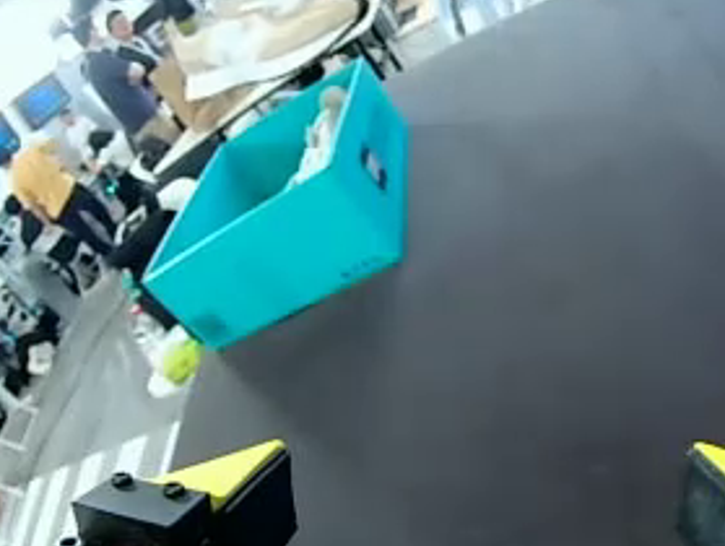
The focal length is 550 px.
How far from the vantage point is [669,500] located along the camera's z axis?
0.870ft

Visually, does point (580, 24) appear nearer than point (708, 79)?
No

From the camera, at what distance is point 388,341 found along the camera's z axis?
524 millimetres

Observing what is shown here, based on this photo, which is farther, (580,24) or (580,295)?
(580,24)

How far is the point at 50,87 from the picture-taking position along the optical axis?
5528mm

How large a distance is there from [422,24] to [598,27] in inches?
78.67

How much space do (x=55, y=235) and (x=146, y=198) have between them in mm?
3892

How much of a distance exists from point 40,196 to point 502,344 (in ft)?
16.75

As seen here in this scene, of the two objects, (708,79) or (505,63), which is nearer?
(708,79)

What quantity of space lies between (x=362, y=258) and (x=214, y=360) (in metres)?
0.26

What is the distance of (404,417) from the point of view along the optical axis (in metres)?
0.45

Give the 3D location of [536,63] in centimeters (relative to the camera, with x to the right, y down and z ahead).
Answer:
(25.8, -32.4, 77.3)

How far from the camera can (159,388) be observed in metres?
1.55

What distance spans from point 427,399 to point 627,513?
19.9 centimetres

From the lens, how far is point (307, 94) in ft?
2.84

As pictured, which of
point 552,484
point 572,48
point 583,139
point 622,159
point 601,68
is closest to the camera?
point 552,484

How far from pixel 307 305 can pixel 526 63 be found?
0.51 m

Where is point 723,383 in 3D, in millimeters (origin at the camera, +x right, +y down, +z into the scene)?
(224, 74, 288)

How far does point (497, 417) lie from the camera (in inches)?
15.24

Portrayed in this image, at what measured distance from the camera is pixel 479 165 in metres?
0.65

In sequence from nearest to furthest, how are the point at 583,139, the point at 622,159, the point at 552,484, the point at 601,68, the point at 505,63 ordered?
the point at 552,484, the point at 622,159, the point at 583,139, the point at 601,68, the point at 505,63

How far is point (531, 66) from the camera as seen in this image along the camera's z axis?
77.6 cm

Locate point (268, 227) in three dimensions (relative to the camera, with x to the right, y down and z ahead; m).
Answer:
(-0.102, -0.047, 0.587)
